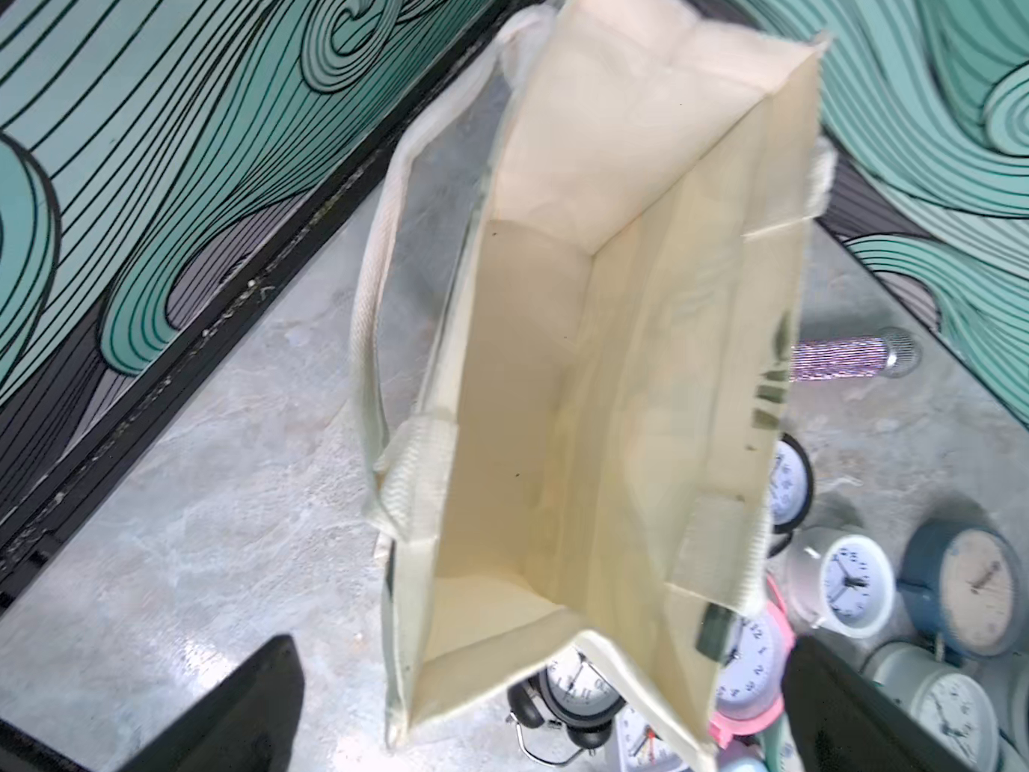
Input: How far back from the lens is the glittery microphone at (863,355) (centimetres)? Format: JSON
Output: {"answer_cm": 50.1}
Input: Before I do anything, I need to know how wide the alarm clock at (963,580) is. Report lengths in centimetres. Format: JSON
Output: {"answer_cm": 13.9}
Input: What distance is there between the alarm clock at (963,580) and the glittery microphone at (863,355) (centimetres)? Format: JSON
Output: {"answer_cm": 24.0}
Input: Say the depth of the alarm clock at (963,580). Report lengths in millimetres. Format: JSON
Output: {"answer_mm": 510}
